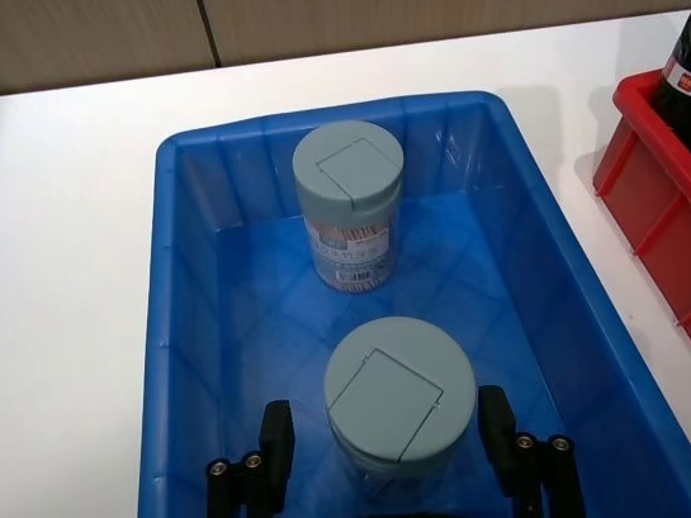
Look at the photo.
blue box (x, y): (187, 332)
